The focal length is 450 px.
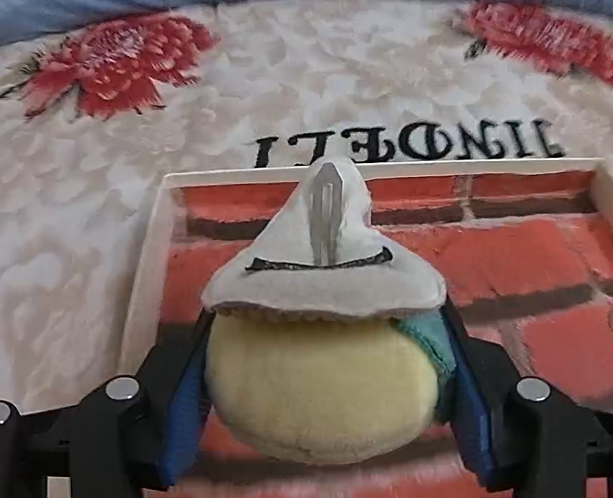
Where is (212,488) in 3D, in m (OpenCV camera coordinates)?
(-0.046, 0.118, 0.195)

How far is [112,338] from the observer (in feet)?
0.806

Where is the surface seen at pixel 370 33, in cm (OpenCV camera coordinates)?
(7.7, -26.0, 49.7)

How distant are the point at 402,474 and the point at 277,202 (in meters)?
0.191

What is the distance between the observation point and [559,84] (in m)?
0.411

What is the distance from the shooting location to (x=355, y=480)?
197mm

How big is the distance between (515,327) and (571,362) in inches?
1.66

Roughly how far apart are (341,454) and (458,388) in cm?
2.7

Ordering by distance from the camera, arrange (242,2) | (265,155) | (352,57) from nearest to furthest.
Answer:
(265,155) → (352,57) → (242,2)

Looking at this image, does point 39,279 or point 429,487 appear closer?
point 429,487

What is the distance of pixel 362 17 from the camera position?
0.530m

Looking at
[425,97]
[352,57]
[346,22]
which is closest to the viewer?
[425,97]

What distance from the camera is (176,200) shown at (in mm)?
300

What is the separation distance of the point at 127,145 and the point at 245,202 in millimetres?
141

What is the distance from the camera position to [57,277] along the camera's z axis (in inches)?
10.79

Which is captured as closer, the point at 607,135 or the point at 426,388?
the point at 426,388

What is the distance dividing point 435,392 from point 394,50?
46.1 cm

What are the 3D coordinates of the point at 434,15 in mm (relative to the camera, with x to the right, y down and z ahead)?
(177, -319, 544)

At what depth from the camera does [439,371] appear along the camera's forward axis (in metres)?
0.086

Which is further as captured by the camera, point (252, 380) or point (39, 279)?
point (39, 279)

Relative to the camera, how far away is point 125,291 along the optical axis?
26.8 cm

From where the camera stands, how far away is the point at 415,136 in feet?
1.184

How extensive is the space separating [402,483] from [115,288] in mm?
202
